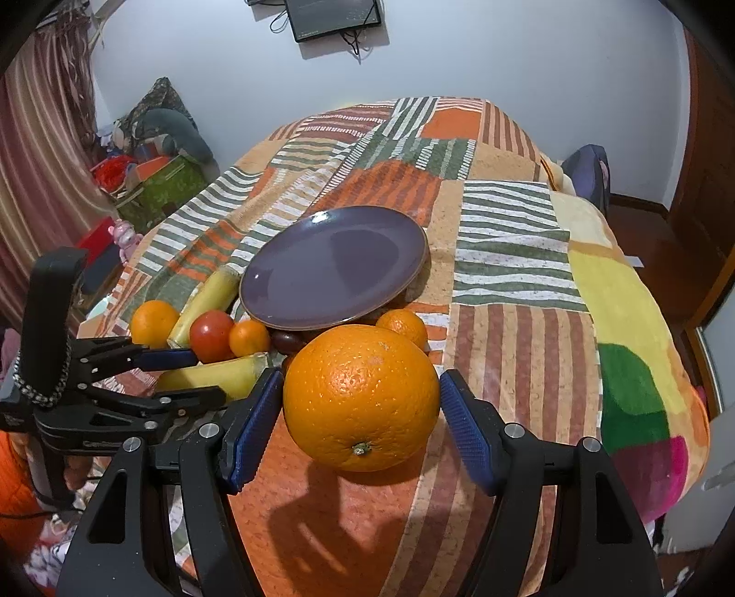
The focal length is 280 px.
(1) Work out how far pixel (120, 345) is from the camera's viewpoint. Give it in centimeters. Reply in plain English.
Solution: I'd say 17.5 centimetres.
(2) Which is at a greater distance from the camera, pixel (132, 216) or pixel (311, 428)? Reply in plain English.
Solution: My answer is pixel (132, 216).
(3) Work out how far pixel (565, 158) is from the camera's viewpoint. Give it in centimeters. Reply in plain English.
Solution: It's 107.0 centimetres away.
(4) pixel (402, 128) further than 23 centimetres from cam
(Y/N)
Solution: Y
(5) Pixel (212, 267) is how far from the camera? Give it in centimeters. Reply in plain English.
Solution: I'd estimate 34.7 centimetres.
